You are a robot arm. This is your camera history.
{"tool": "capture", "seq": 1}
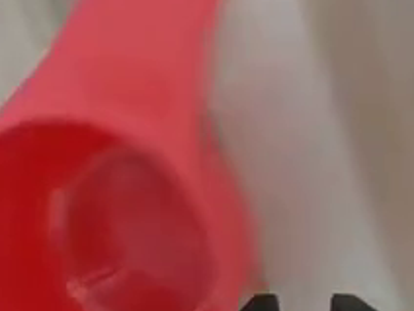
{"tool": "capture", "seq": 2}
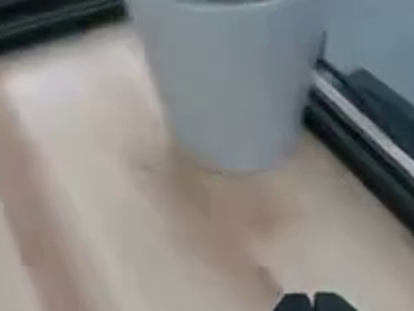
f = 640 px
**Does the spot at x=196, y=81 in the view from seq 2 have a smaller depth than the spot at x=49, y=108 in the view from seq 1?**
No

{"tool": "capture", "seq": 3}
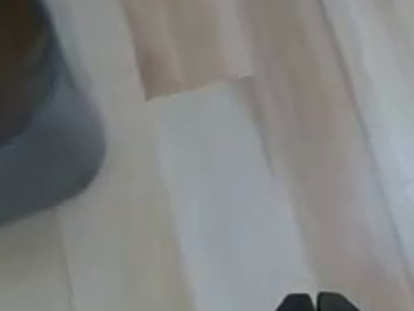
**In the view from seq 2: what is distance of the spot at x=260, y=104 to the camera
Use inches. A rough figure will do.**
16 inches

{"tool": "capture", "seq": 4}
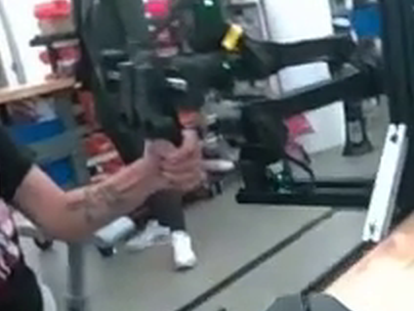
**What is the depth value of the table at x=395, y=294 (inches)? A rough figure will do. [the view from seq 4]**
22 inches

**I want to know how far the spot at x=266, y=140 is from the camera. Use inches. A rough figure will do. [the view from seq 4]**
38 inches

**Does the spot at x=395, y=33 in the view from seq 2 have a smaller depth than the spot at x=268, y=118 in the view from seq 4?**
No

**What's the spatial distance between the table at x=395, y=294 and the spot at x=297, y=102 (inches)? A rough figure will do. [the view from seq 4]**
17 inches

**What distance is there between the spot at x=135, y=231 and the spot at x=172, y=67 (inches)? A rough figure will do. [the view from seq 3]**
3 inches

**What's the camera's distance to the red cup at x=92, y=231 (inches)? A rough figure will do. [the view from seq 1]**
8 inches

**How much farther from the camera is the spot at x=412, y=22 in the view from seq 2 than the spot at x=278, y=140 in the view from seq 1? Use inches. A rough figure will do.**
78 inches

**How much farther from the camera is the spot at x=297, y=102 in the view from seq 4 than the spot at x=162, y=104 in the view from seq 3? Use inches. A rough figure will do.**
27 inches

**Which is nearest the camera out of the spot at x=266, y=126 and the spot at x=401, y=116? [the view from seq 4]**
The spot at x=401, y=116

